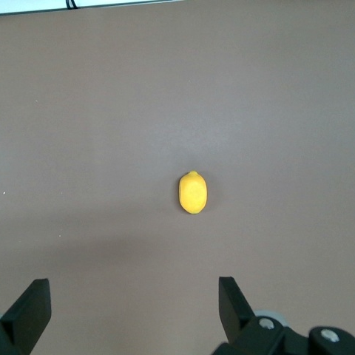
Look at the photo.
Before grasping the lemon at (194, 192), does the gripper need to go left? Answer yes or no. no
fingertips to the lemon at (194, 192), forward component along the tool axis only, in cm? ~43.1cm
